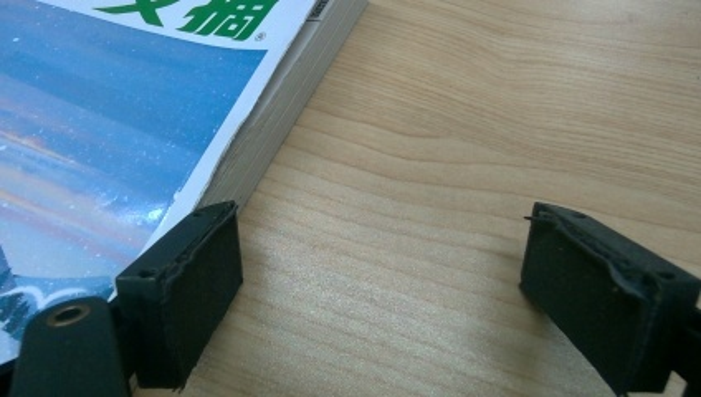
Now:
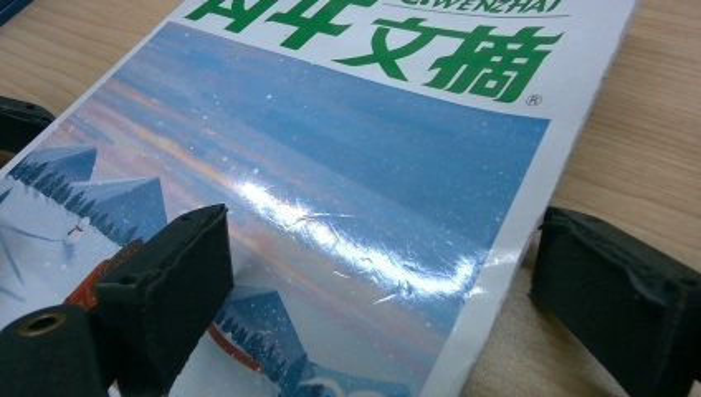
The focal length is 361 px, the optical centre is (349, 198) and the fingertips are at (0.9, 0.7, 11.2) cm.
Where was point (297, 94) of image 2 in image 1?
[48, 38]
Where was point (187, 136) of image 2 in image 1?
out of view
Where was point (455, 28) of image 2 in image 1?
out of view
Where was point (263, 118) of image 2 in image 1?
[5, 59]
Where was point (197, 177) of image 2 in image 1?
out of view
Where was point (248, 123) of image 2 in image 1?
out of view
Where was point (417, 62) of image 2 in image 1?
[175, 10]
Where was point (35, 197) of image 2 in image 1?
out of view
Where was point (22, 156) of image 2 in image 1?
out of view
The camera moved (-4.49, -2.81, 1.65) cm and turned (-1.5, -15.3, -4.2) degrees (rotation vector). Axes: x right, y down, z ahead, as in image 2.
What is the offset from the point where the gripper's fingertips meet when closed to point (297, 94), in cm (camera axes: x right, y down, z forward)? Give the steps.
Same point in image 1: (48, 38)
Lens distortion: small
Corrected for the turn = (48, 38) rotated by (1.5, 15.3, 4.2) degrees = (192, 37)
Disparity in x = 192 − 297 = -105 px
Pixels from centre = 192 − 349 = -157 px
Depth = (focal length × move right − pixels from centre × move ahead) / disparity = (361 × (-4.49) − (-157) × 1.65) / (-105) = (-1620.89 − (-259.05)) / (-105) = -1361.84 / (-105) = 13.0 cm
Right of the camera = (x − centre x) × depth / focal length = (297 − 349) × 13.0 / 361 = -1.9 cm
Down from the camera = (y − centre y) × depth / focal length = (94 − 198) × 13.0 / 361 = -3.7 cm
From the fingertips = (right, down, depth) − fingertips = (-1.9, -3.7, 13.0) − (0.9, 0.7, 11.2) = (-2.8, -4.4, 1.8) cm
Between the fingers? no
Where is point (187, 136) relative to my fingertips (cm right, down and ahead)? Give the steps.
Same point in image 1: out of view, so can't triangulate
Depth by eye ≈ 13.0 cm
Right of the camera = (x − centre x) × depth / focal length = (187 − 349) × 13.0 / 361 = -5.8 cm
Down from the camera = (y − centre y) × depth / focal length = (136 − 198) × 13.0 / 361 = -2.2 cm
From the fingertips = (right, down, depth) − fingertips = (-5.8, -2.2, 13.0) − (0.9, 0.7, 11.2) = (-6.7, -2.9, 1.8) cm
Between the fingers? no
